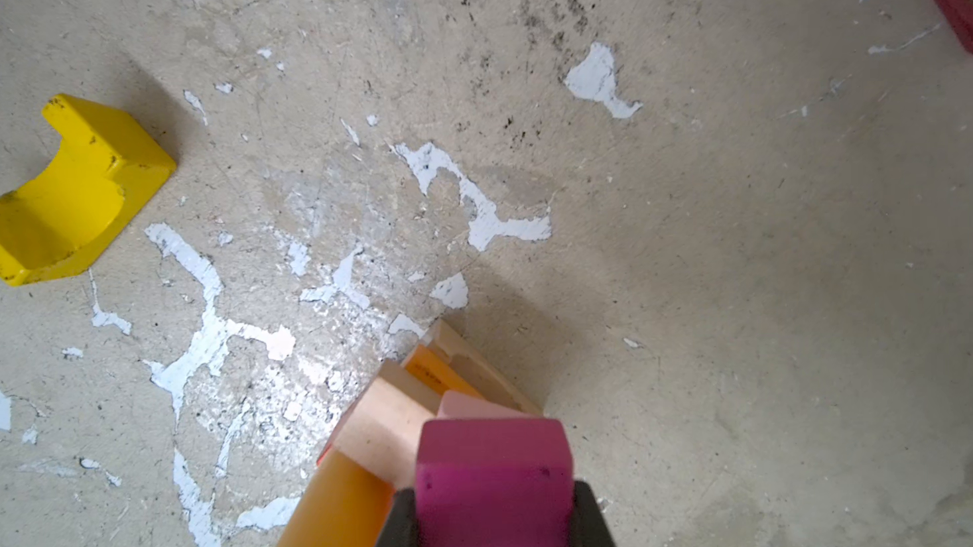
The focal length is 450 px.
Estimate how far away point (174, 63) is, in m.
0.170
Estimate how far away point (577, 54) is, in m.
0.175
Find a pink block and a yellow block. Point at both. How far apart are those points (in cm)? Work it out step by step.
Pink block: pixel (496, 467), depth: about 8.2 cm
Yellow block: pixel (40, 232), depth: about 15.9 cm
Difference across the image: about 16.6 cm
Depth difference = 15.9 - 8.2 = 7.7 cm
Total distance = sqrt(difference across the image^2 + depth difference^2) = sqrt(16.6^2 + 7.7^2) = 18.3 cm
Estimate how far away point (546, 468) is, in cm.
8.2
